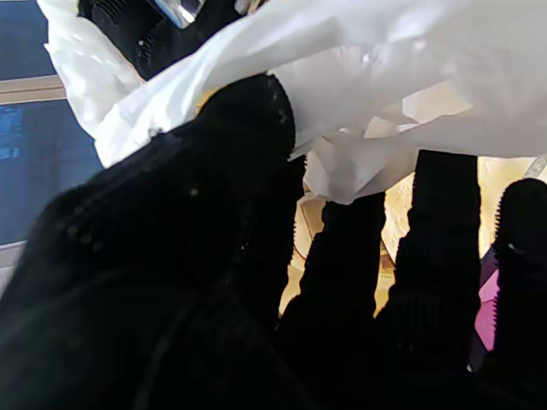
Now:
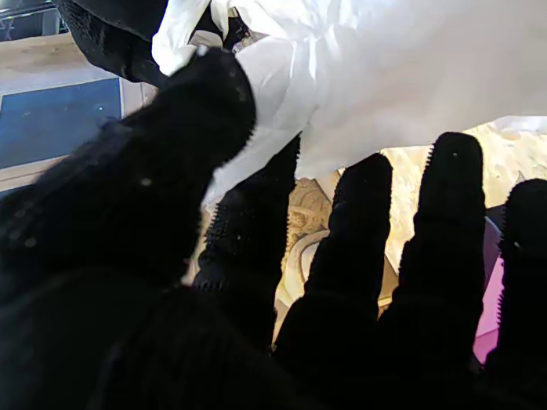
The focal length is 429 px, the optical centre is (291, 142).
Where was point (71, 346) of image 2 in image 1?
on the gripper
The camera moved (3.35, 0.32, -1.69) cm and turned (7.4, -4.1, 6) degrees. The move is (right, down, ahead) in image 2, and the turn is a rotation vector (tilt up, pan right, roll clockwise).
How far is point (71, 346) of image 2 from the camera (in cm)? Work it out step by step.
In image 1: it moves with the camera, so can't triangulate
Depth: about 4.3 cm
